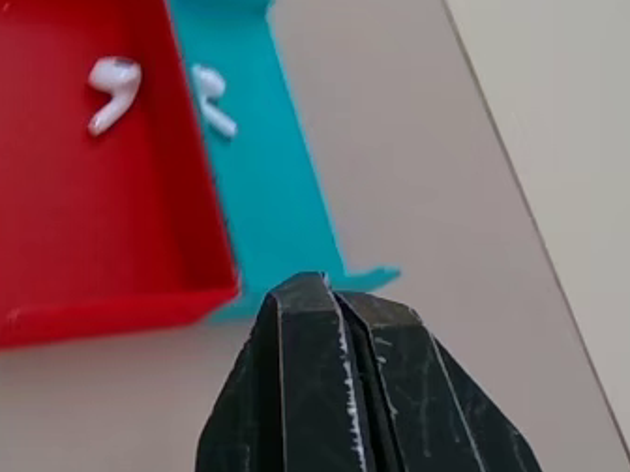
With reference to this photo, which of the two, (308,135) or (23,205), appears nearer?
(23,205)

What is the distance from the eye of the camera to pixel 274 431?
2.52 inches

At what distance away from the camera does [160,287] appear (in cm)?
25.2

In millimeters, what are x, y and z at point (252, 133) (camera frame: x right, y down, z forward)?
(-26, -42, 311)

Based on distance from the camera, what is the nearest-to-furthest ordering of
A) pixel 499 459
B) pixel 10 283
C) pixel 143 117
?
pixel 499 459 < pixel 10 283 < pixel 143 117

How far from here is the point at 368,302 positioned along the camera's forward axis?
0.083 m

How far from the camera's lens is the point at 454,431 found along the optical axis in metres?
0.066

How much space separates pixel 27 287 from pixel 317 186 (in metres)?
0.139

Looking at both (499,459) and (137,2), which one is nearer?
(499,459)

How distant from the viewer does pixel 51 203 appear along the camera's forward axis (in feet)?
0.796

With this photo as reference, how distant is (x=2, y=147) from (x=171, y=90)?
2.45 inches

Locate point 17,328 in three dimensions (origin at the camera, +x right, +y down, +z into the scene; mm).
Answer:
(-82, 26, 202)

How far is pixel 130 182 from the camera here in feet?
0.873

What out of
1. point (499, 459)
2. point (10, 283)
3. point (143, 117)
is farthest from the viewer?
point (143, 117)

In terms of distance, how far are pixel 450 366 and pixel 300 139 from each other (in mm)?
260

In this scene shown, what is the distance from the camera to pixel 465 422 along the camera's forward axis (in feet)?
0.222

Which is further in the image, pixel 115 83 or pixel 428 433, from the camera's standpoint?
pixel 115 83

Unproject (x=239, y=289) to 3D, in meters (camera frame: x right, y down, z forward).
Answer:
(-0.024, 0.017, 0.238)

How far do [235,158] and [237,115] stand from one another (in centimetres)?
2.2

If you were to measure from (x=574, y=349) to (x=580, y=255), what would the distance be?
0.209 ft

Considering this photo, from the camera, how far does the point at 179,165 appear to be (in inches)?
10.40

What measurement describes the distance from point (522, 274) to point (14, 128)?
0.257 m

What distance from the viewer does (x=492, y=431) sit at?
0.068 m
